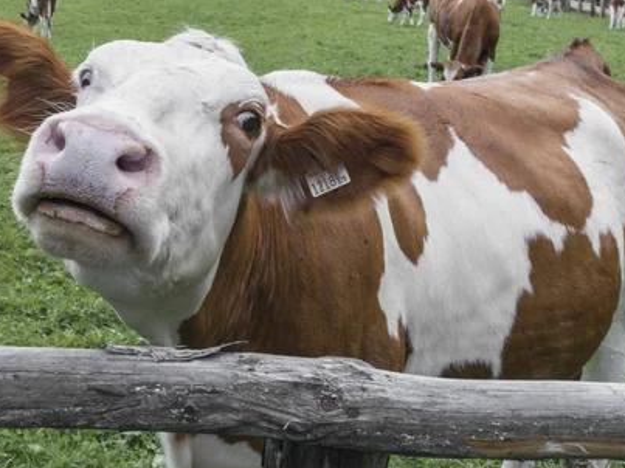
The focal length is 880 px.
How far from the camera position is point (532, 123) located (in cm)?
428

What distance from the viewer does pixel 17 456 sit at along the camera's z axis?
460 centimetres

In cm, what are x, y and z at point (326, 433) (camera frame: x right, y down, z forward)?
(3, 43, 193)

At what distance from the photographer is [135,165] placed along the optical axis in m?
2.16

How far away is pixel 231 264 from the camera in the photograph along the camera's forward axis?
9.49 feet

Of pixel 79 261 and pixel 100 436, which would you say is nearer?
pixel 79 261

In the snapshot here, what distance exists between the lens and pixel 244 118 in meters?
2.62

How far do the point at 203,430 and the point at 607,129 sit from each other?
327 centimetres

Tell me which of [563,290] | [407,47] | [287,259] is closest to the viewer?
[287,259]

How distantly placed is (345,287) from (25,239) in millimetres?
5037

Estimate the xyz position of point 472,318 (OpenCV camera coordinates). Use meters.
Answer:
(0.65, 0.34, 3.55)

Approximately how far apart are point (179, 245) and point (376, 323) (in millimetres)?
972

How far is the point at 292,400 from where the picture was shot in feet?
6.31

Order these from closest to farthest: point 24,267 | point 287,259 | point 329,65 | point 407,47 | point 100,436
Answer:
point 287,259
point 100,436
point 24,267
point 329,65
point 407,47

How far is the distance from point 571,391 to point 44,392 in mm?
1195

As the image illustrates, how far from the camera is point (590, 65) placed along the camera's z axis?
17.6ft

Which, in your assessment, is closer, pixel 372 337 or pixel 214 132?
pixel 214 132

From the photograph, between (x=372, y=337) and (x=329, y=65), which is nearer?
(x=372, y=337)

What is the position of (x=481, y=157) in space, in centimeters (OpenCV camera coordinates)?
(75, -34, 388)

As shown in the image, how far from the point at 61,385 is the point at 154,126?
74cm

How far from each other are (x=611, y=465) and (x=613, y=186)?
5.34 ft

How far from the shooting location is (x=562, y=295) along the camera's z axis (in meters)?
3.89

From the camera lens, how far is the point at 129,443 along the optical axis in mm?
4787
